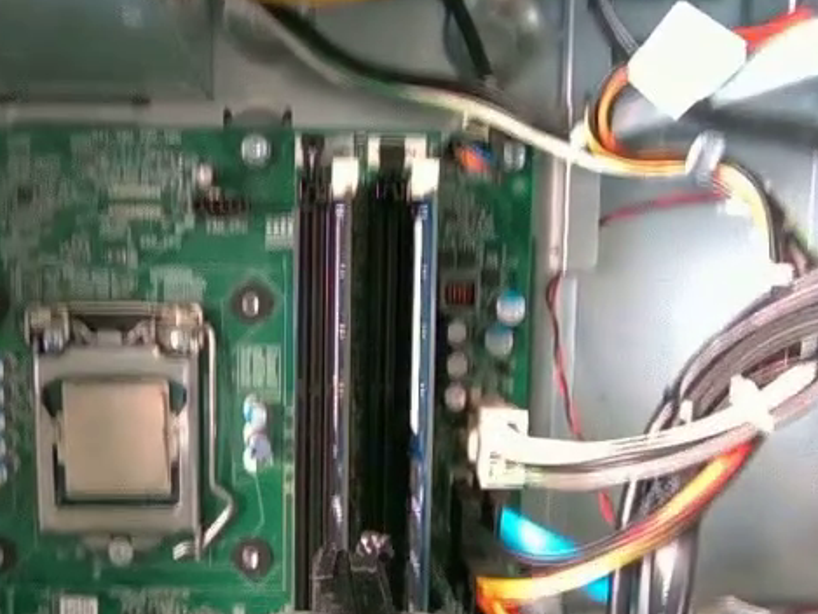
Question: camera to the silver square processor socket at [117, 454] distance pls
(A) 36.3 centimeters
(B) 19.6 centimeters
Answer: (B) 19.6 centimeters

Question: What gripper opening do I need for the silver square processor socket at [117, 454]?
(A) 3.2 centimeters
(B) 0.7 centimeters
(C) 1.4 centimeters
(D) 0.3 centimeters
Answer: (A) 3.2 centimeters

